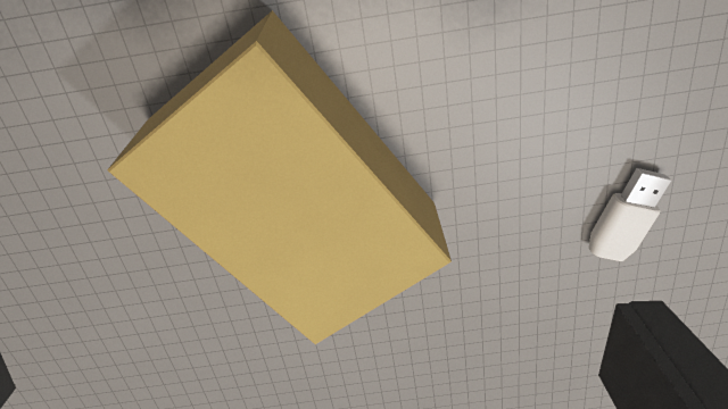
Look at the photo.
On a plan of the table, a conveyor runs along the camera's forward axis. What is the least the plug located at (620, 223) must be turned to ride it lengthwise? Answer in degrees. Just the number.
18
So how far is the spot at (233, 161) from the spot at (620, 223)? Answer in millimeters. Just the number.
140
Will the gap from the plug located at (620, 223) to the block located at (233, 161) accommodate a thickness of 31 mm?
yes
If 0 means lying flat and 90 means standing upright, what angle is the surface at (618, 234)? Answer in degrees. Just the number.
1
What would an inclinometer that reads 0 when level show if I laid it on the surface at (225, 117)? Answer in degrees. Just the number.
0
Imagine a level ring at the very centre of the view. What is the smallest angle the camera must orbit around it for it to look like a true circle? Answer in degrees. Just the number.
31
